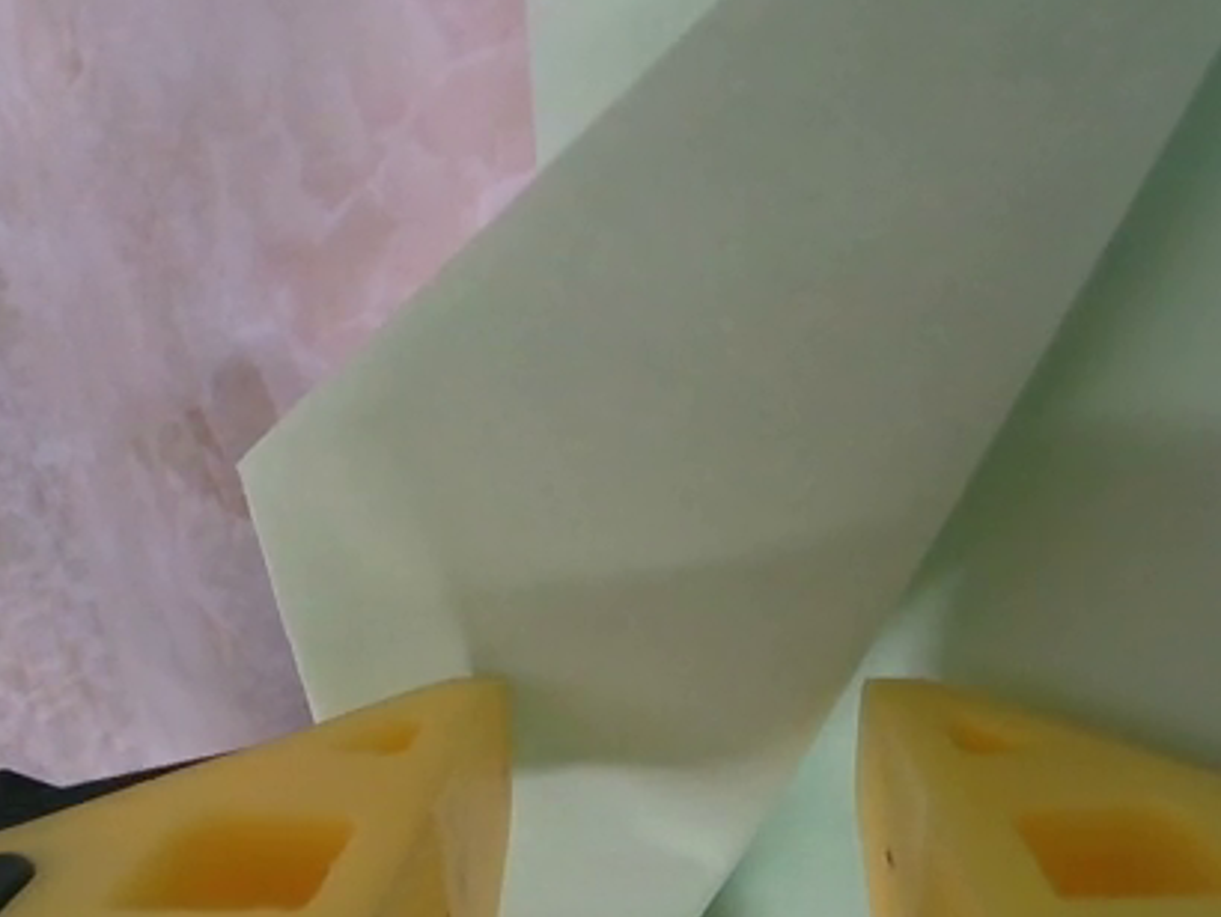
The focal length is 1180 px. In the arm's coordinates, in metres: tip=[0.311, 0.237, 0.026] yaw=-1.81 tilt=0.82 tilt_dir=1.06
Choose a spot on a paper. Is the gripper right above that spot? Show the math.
Paper: pixel (641, 465)
Spot straight below the gripper: (760, 690)
Offset right in the image: about -0.007 m
Offset up in the image: about 0.021 m
Image right, in the arm's axes = (cos(yaw), sin(yaw)) = (cos(-1.81), sin(-1.81)) = (-0.237, -0.972)
Image up, in the arm's axes = (-sin(yaw), cos(yaw)) = (0.972, -0.237)
Move = offset right * image right + offset up * image up = -0.007 * (-0.237, -0.972) + 0.021 * (0.972, -0.237) = (0.022, 0.002) m
Goal = tip + move = (0.311, 0.237) + (0.022, 0.002) = (0.333, 0.239) m
Length of the move = sqrt(0.022^2 + 0.002^2) = 0.022 m
Lined up (within 0.02 m)? 0.022 >= 0.02, so no
